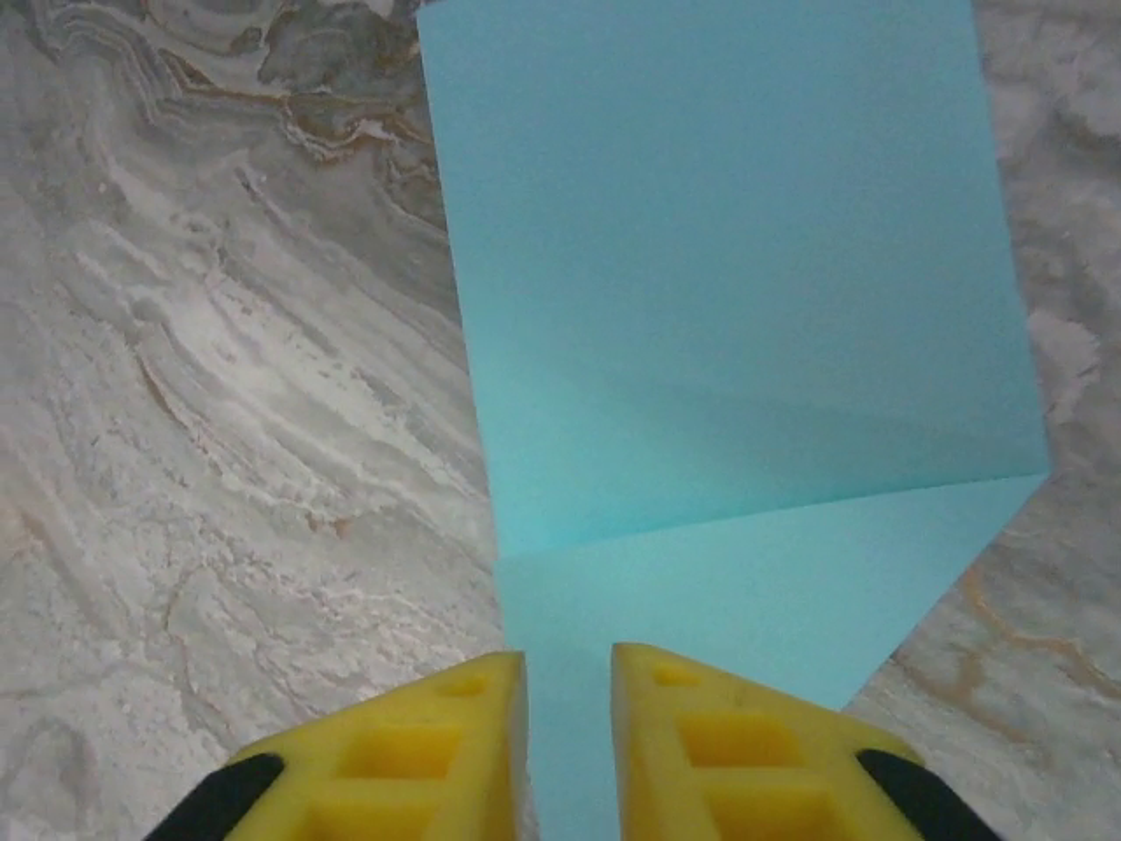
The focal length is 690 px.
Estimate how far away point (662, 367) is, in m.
0.125
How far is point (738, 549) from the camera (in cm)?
12.1
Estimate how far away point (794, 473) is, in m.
0.120
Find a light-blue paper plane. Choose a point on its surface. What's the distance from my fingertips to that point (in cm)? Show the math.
Where the fingertips would meet: pixel (570, 680), depth ≈ 9.3 cm
Light-blue paper plane: pixel (748, 354), depth ≈ 12.3 cm
Ahead = object depth − fingertip depth = 12.3 − 9.3 = 3.0 cm
Right of the fingertips ≈ 3.2 cm
Down from the fingertips ≈ -4.7 cm
Distance = √(ahead² + right² + down²) = √(3.0² + 3.2² + (-4.7)²) = 6.4 cm
